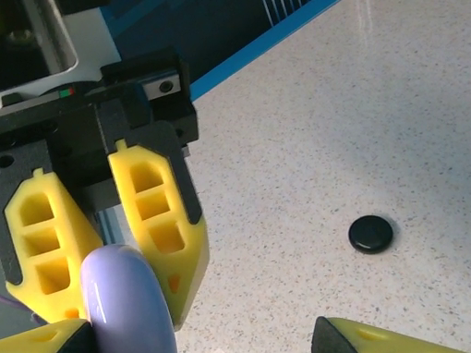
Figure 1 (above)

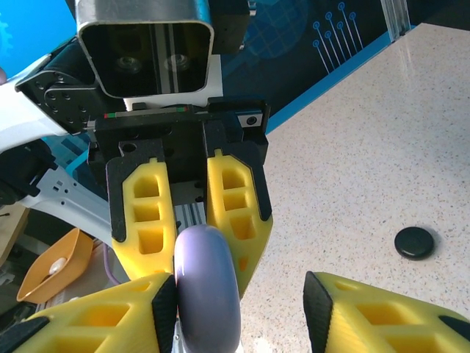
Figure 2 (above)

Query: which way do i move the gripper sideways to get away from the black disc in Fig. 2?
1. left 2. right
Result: 1
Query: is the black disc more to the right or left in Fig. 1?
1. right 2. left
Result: 1
